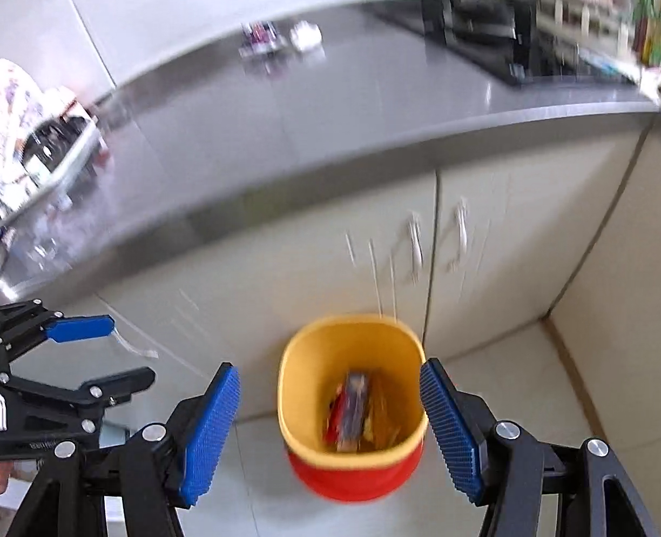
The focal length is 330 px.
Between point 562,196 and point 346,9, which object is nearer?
point 562,196

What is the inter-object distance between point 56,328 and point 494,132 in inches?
16.26

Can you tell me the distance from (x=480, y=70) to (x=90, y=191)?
1.764 feet

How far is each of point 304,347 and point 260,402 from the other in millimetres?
364

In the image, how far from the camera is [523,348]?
86.7 cm

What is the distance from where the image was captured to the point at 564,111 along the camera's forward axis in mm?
273

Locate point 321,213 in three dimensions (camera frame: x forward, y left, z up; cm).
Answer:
(33.8, 0.9, 5.6)

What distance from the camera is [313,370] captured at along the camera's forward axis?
22.78 inches

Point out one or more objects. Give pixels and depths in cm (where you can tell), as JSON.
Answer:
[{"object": "rounded yellow bin", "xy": [352, 384], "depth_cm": 61.1}, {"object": "patterned cloth", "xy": [0, 104]}, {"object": "smooth grey bench", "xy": [311, 141], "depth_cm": 29.2}]

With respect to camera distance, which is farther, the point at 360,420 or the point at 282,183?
the point at 360,420

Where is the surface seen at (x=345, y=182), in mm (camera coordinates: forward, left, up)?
(294, -14, 78)

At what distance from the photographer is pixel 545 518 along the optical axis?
0.564 meters

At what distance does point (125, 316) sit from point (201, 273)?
0.143 metres

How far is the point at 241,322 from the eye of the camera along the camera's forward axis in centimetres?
47.0

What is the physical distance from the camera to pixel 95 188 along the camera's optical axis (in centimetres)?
35.7

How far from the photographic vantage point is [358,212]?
350mm

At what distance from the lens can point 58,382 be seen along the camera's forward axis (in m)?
0.486

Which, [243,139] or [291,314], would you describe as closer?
[243,139]
